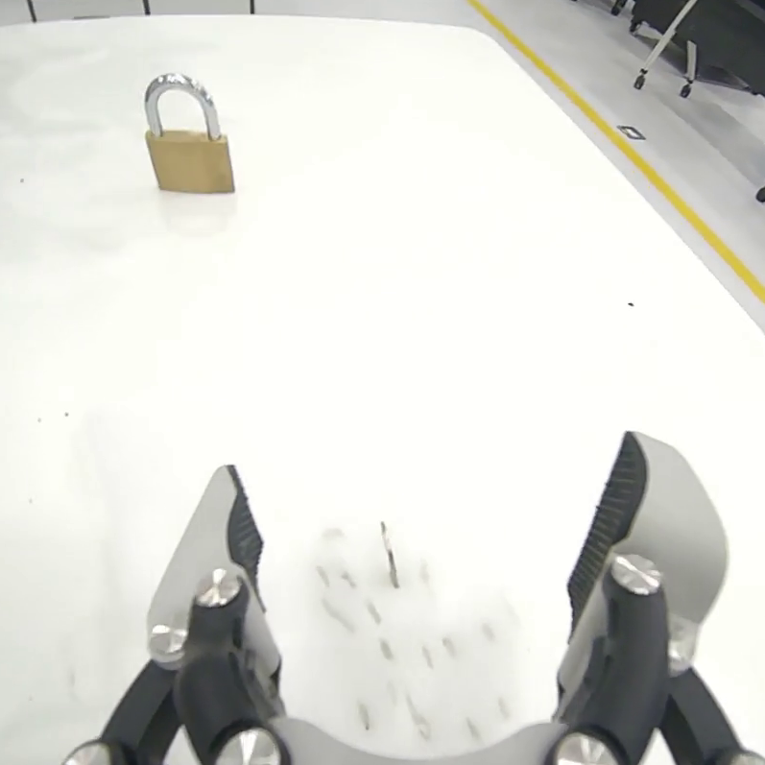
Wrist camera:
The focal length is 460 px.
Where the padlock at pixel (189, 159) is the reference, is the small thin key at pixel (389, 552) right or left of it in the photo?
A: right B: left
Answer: A
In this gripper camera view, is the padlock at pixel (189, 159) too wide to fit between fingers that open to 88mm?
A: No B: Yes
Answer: A
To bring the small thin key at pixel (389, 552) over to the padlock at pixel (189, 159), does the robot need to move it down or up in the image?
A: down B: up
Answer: B
